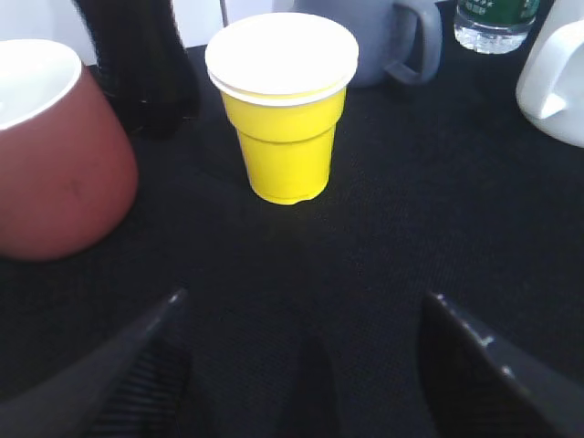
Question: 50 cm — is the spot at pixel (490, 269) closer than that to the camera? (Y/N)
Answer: Y

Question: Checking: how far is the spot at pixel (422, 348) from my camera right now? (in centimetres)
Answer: 10.0 cm

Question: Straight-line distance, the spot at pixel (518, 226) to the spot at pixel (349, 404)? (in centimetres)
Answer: 12.8 cm

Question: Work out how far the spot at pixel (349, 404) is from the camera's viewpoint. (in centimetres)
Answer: 17.7 cm

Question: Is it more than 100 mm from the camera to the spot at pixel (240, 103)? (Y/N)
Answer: Y

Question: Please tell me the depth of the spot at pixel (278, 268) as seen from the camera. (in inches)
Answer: 8.7 in

